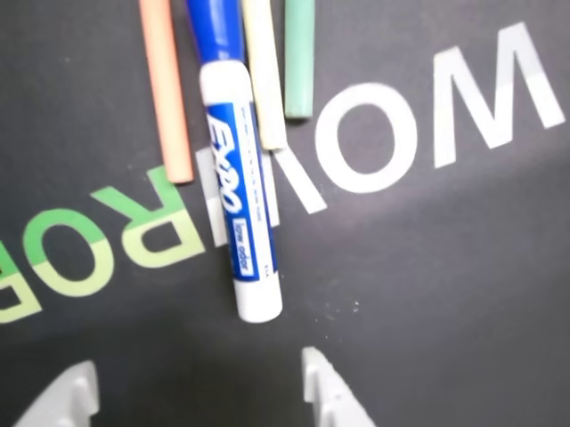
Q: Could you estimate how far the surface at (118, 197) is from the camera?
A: Maybe 12.8 centimeters.
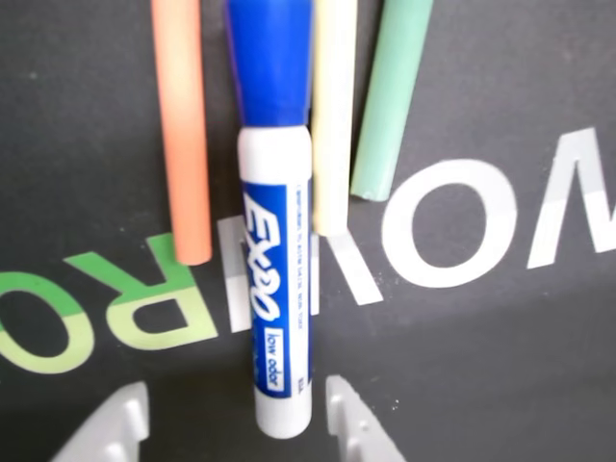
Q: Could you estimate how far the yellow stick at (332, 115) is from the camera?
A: Maybe 7.7 centimeters.
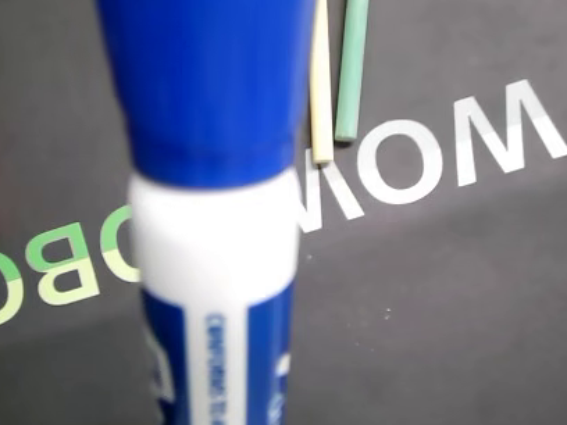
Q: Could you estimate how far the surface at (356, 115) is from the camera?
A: Maybe 23.3 centimeters.
